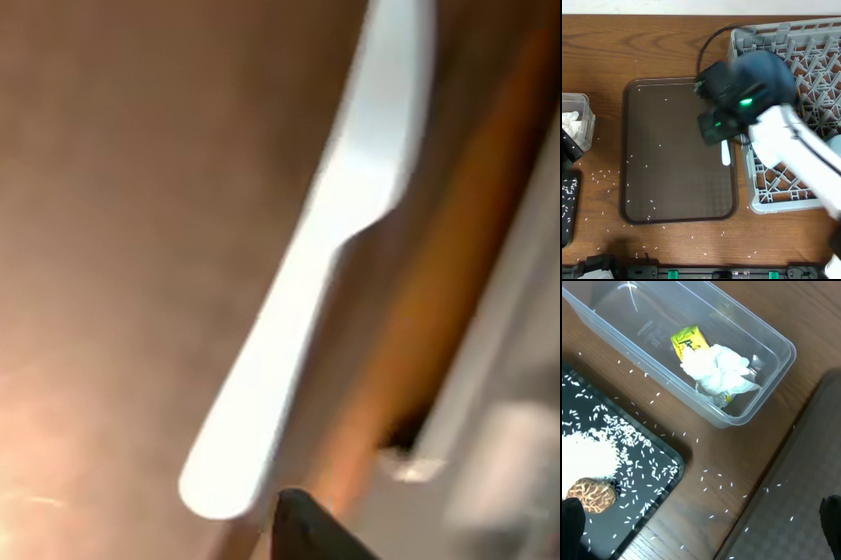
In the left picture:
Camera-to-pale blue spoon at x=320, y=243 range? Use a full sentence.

The pale blue spoon at x=320, y=243 has a depth from the camera of 22.6cm.

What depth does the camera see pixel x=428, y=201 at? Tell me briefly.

From the viewpoint of this photo, pixel x=428, y=201 is 22.9cm away.

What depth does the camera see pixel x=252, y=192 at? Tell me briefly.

Looking through the camera, pixel x=252, y=192 is about 22.2cm away.

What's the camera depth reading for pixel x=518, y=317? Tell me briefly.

Pixel x=518, y=317 has a depth from the camera of 20.1cm.

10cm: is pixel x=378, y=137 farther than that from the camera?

yes

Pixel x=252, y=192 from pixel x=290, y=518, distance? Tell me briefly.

The distance of pixel x=252, y=192 from pixel x=290, y=518 is about 14.5cm.

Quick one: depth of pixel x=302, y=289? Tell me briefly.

Pixel x=302, y=289 sits 22.7cm from the camera.

